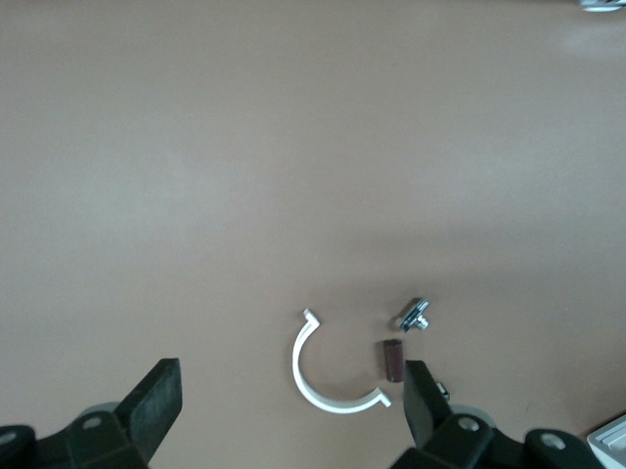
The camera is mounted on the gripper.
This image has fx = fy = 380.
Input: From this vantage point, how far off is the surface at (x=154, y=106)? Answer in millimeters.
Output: roughly 558 mm
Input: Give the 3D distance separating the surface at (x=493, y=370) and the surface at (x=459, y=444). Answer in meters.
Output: roughly 0.610 m
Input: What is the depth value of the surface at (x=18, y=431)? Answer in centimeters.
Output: roughly 9.9 cm
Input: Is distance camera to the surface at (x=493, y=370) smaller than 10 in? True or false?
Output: false
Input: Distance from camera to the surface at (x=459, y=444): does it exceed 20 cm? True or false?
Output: false
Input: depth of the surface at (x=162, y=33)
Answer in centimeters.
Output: roughly 55.2 cm
